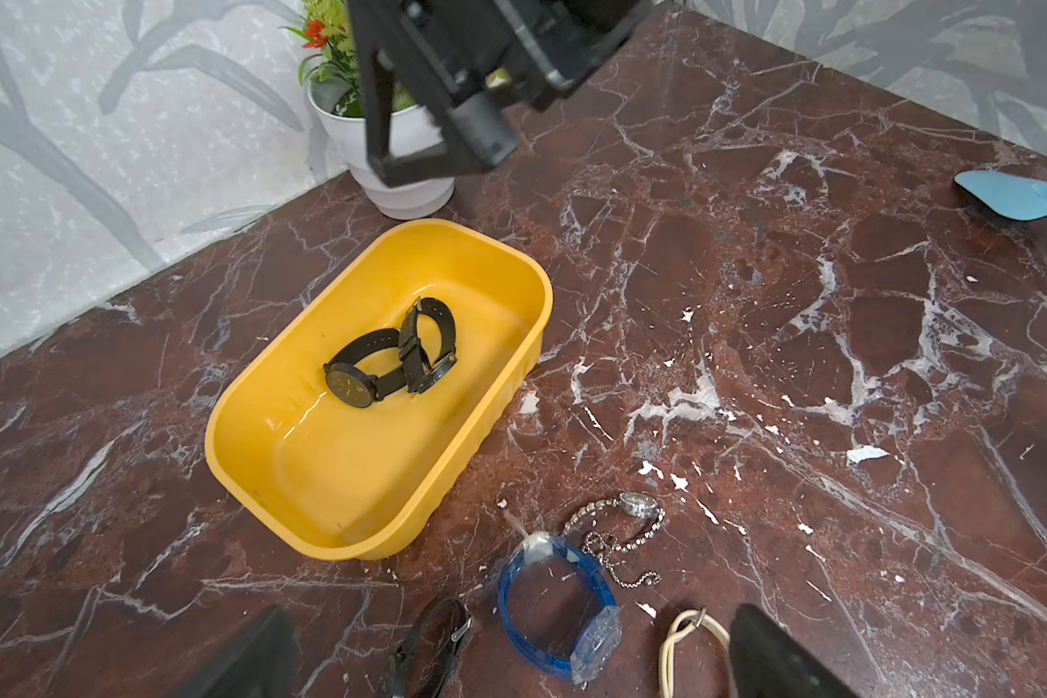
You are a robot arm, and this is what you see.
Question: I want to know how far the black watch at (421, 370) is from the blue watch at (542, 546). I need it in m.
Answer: 0.145

